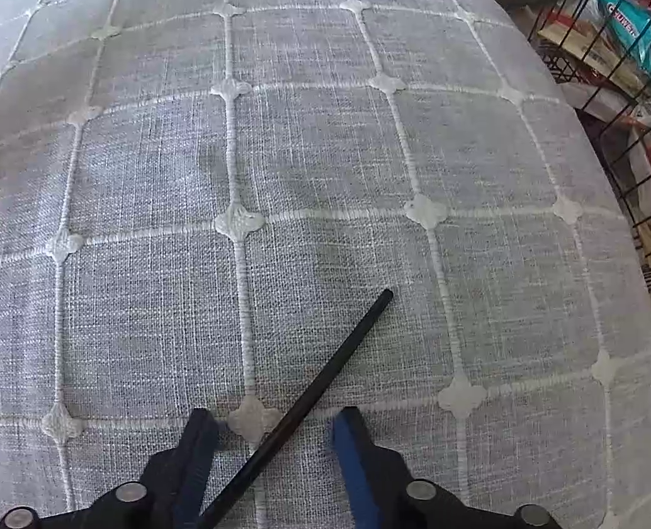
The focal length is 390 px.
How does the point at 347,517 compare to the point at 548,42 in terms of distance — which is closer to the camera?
the point at 347,517

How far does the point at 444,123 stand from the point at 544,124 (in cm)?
6.3

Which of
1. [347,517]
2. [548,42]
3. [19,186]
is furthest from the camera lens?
[548,42]

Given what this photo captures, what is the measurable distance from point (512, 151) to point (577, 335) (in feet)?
0.287

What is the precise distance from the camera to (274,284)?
5.25 inches

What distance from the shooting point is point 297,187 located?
14.7 centimetres

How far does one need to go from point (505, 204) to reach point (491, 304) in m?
0.046

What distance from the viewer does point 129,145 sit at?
14.8 cm

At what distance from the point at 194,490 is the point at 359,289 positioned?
0.282ft

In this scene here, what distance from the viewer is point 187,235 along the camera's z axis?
0.137 metres

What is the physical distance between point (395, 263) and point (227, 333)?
65 millimetres

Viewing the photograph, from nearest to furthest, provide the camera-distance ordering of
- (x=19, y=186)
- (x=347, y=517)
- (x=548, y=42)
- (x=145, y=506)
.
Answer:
(x=145, y=506) → (x=347, y=517) → (x=19, y=186) → (x=548, y=42)

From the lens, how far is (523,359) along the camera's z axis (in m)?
0.130

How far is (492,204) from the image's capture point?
0.153 metres

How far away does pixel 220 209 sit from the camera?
141mm

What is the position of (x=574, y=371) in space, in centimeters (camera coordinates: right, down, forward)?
(10.2, 3.8, 12.9)

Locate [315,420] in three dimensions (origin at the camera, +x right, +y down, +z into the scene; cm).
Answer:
(-0.3, 5.0, 11.9)

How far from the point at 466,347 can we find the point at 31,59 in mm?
281

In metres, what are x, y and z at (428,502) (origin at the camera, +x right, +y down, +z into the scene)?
(0.024, 0.050, 0.070)

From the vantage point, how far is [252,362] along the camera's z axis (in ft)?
0.406

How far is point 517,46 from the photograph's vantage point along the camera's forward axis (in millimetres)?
198

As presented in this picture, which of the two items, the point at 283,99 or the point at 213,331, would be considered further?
the point at 283,99

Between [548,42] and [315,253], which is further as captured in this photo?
[548,42]
